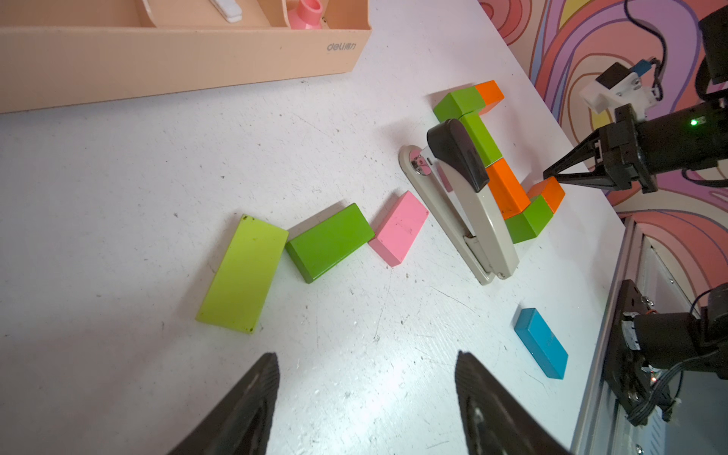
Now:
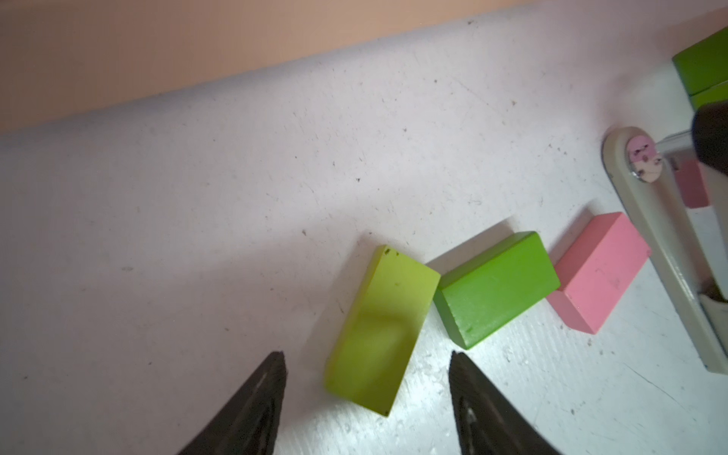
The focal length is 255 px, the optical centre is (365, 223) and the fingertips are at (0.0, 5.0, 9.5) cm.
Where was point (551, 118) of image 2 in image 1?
[364, 140]
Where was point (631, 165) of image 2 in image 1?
[414, 166]
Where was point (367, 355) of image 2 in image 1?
[231, 290]
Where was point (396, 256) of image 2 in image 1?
[252, 220]
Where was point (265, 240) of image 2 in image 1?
[138, 222]
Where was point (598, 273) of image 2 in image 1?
[397, 225]
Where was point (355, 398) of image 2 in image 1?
[221, 324]
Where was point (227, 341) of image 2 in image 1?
[98, 305]
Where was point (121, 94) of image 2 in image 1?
out of view
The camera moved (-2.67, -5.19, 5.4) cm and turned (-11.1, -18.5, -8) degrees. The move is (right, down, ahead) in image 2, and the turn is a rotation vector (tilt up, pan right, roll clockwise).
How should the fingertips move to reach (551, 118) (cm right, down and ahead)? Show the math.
Same point in image 1: (364, 140)
Lens distortion: small
With the camera's turn undone = (364, 140) rotated by (11.1, 18.5, 8) degrees = (471, 80)
Shift in x = 471 - 551 = -80 px
Pixels from centre = 471 - 365 = 106 px
Depth = (focal length × move right - pixels from centre × move ahead) / shift = (255 × (-2.67) - 106 × 5.4) / (-80) = (-680.85 - 572.4) / (-80) = -1253.25 / (-80) = 15.7 cm
Right of the camera ≈ 11.6 cm
Down from the camera ≈ -6.1 cm
From the fingertips = (right, down, depth) - fingertips = (11.6, -6.1, 15.7) - (0.0, 5.0, 9.5) = (11.6, -11.1, 6.2) cm
Would closing now pinch that exact spot? no
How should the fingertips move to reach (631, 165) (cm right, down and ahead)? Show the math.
Same point in image 1: (414, 166)
Lens distortion: small
With the camera's turn undone = (414, 166) rotated by (11.1, 18.5, 8) degrees = (529, 114)
Shift in x = 529 - 631 = -102 px
Pixels from centre = 529 - 365 = 164 px
Depth = (focal length × move right - pixels from centre × move ahead) / shift = (255 × (-2.67) - 164 × 5.4) / (-102) = (-680.85 - 885.6) / (-102) = -1566.45 / (-102) = 15.4 cm
Right of the camera ≈ 16.2 cm
Down from the camera ≈ -3.3 cm
From the fingertips = (right, down, depth) - fingertips = (16.2, -3.3, 15.4) - (0.0, 5.0, 9.5) = (16.2, -8.3, 5.9) cm
Would closing now pinch that exact spot? no
